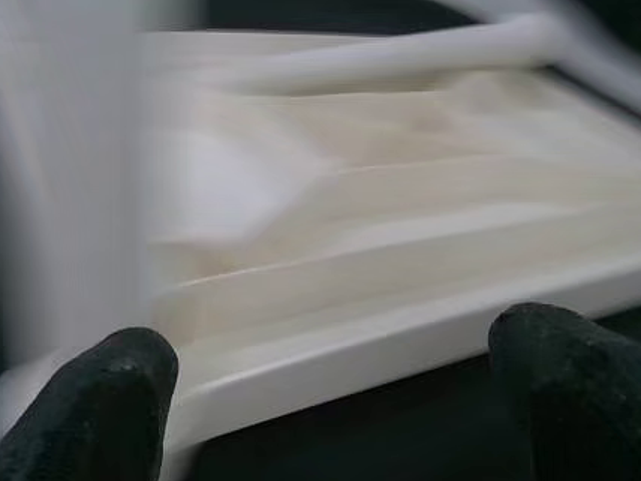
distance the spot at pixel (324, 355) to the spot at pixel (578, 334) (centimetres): 15
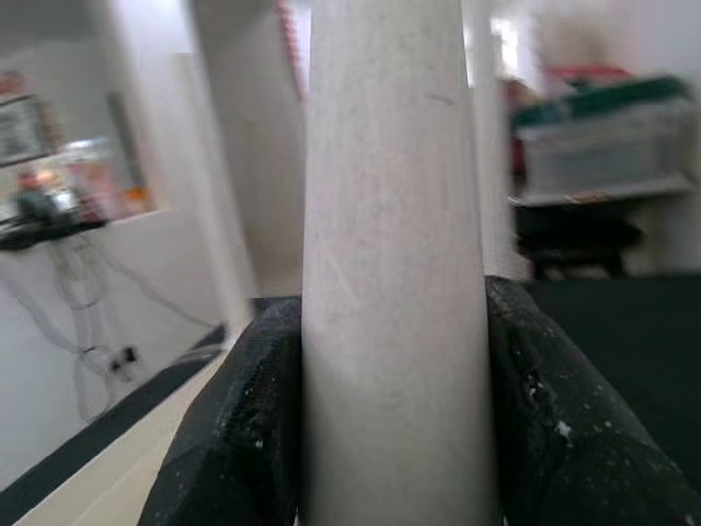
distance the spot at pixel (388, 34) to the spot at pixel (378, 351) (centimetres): 5
